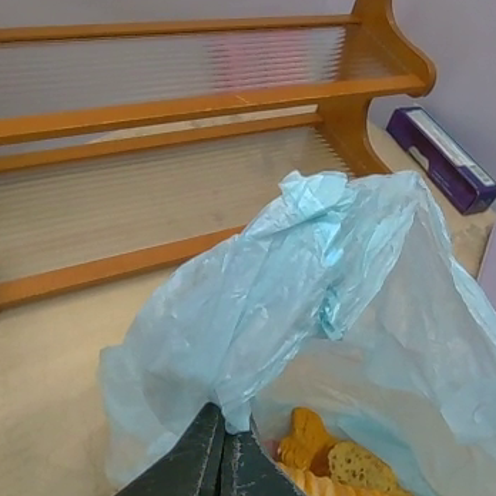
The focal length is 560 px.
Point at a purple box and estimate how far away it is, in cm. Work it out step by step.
Position in the image: (442, 157)
Edges: (393, 112), (488, 208)
Apparent size = sqrt((488 - 393)^2 + (208 - 112)^2) = 135 px
True size ≈ 19.8 cm
Distance from the camera = focal length * true size / apparent size = 560 * 19.8 / 135 = 82.1 cm
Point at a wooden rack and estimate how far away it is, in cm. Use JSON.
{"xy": [164, 121], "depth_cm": 46.6}
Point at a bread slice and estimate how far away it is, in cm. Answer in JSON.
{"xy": [364, 468], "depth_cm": 42.8}
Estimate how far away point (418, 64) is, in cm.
59.9
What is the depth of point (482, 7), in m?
0.694
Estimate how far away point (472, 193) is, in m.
0.725
